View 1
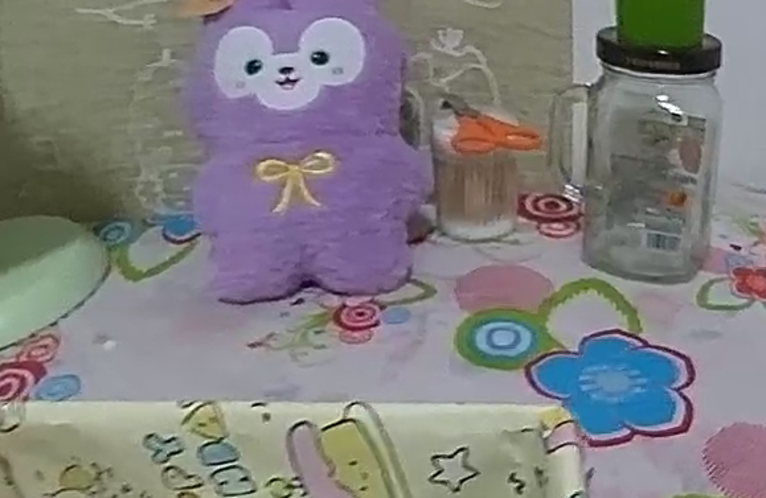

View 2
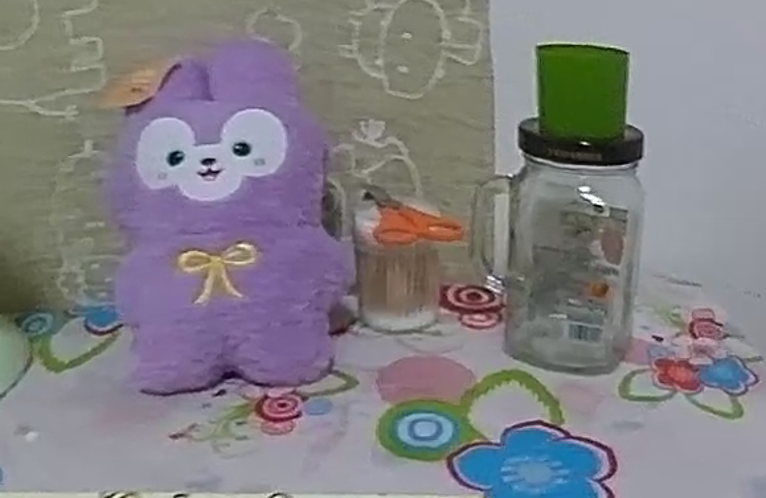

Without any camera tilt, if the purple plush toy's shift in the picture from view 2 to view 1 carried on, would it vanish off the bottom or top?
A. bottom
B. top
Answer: B. top
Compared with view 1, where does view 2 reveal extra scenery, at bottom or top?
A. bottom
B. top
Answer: B. top
